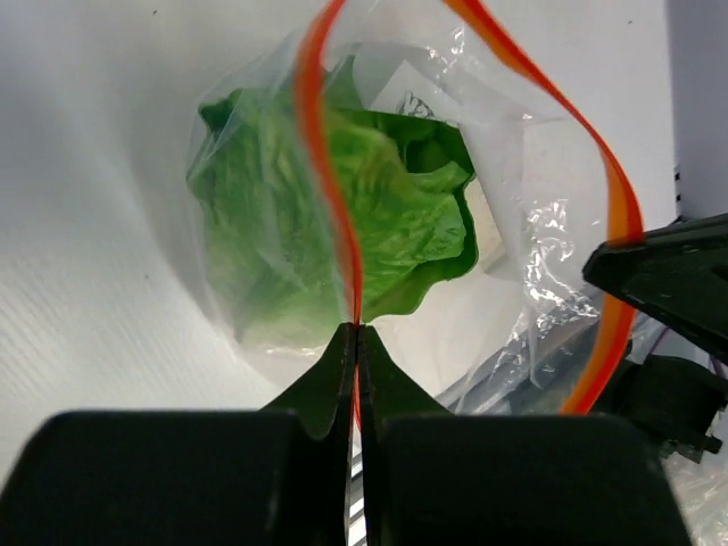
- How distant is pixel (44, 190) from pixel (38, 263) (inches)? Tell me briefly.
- The distance of pixel (38, 263) from pixel (44, 190) is about 1.6in.
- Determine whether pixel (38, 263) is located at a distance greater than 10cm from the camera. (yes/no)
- Yes.
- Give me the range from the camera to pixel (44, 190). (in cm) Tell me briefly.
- Looking through the camera, pixel (44, 190) is about 23.8cm away.
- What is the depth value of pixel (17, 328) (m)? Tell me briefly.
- From the lens, pixel (17, 328) is about 0.243m away.
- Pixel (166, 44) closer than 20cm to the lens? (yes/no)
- No.
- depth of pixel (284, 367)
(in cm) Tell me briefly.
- Measured from the camera, pixel (284, 367) is 32.9cm away.
